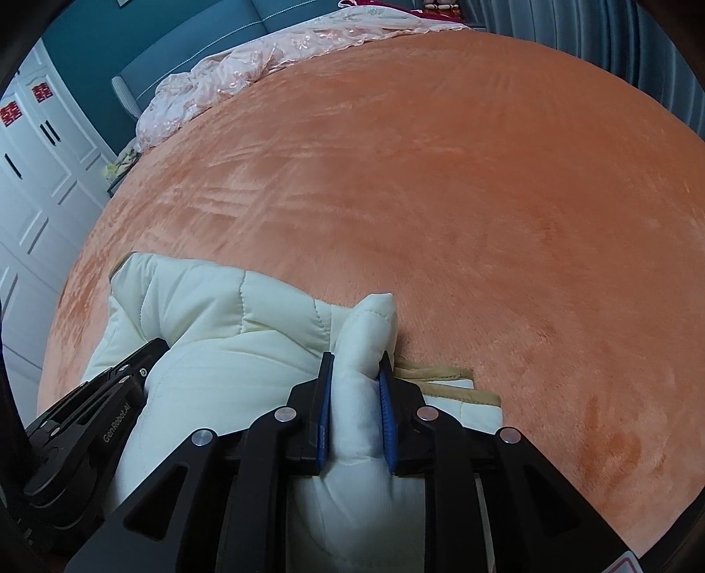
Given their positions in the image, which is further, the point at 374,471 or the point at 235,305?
the point at 235,305

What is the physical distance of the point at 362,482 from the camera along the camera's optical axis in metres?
0.064

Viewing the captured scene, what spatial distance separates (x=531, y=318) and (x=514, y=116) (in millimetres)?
260

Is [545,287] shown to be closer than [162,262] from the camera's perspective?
Yes

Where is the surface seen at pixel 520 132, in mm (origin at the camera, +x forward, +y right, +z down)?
(207, 175, -167)

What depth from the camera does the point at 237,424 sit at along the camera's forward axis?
0.090m

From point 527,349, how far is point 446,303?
0.052 meters

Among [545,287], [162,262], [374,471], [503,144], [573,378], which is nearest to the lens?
[374,471]

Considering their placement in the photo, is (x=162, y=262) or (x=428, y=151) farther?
(x=428, y=151)

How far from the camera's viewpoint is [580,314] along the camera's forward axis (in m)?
0.112

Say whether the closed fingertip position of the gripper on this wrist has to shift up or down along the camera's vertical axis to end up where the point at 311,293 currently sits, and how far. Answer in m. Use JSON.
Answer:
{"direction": "up", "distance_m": 0.036}

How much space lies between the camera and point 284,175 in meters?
0.268

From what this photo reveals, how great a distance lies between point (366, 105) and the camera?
0.322 m

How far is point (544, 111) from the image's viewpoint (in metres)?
0.223

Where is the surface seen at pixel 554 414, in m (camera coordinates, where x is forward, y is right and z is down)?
(0.094, 0.097, 0.059)

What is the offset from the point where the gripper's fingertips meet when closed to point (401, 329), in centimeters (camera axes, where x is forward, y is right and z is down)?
(1.4, 2.5, -1.7)

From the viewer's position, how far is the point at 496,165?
0.188 m

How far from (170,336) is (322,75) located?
2.305 feet

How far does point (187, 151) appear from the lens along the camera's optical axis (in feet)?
1.729

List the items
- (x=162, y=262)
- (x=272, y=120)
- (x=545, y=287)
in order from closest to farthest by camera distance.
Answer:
(x=545, y=287) < (x=162, y=262) < (x=272, y=120)

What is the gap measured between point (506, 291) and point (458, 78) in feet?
1.382

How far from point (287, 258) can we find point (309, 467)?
0.158 m

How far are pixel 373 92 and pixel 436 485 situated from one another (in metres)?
0.477

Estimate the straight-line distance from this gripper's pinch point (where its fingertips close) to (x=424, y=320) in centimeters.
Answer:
4.5

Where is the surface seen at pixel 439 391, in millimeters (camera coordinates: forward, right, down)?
(111, 39, 44)

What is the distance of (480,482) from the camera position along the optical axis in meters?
0.057

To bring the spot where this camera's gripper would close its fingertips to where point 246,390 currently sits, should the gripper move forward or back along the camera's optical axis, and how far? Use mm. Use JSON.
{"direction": "back", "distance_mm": 25}
